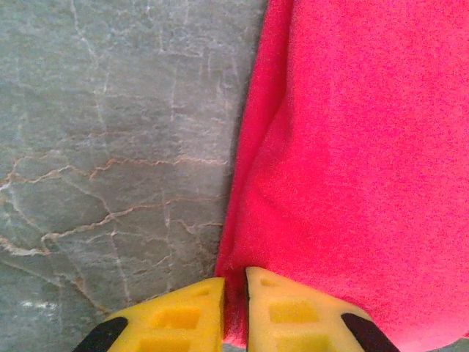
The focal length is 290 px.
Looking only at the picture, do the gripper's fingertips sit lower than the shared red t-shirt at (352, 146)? Yes
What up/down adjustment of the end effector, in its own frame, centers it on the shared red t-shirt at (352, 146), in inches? Up by 1.4 inches
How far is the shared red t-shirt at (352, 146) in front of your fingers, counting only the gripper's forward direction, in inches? Around 1.2 inches
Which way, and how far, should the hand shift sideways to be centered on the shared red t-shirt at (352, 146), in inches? Right by 1.7 inches
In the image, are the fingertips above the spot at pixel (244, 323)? Yes
